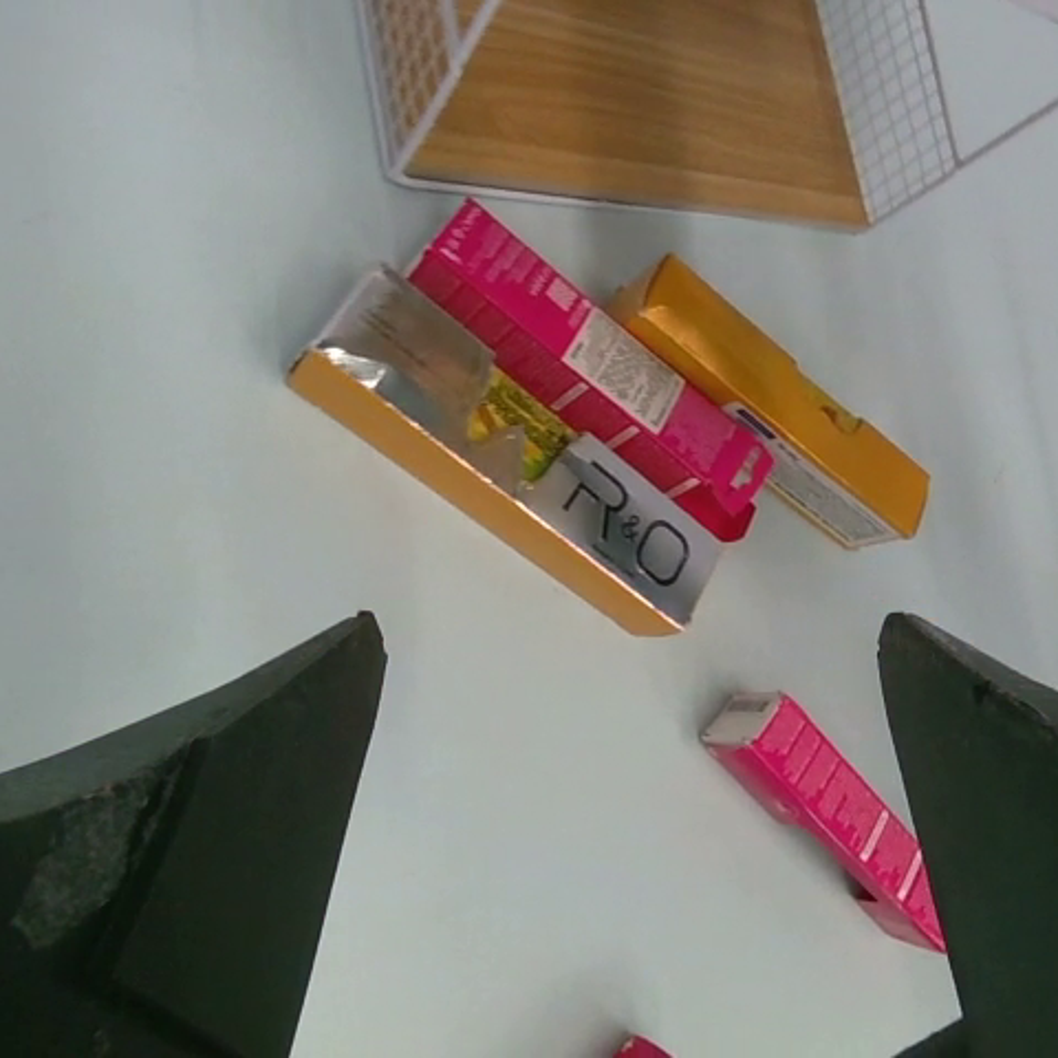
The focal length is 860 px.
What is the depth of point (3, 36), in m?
0.302
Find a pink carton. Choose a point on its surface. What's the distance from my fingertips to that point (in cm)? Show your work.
Where the fingertips would meet: pixel (627, 638), depth ≈ 14.9 cm
Pink carton: pixel (558, 347), depth ≈ 36.2 cm
Forward = object depth - fingertip depth = 36.2 - 14.9 = 21.3 cm
Right of the fingertips ≈ -3.2 cm
Down from the fingertips ≈ -9.7 cm
Distance = sqrt(forward^2 + right^2 + down^2) = sqrt(21.3^2 + (-3.2)^2 + (-9.7)^2) = 23.6 cm
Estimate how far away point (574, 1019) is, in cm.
35.1
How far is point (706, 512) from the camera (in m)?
0.413
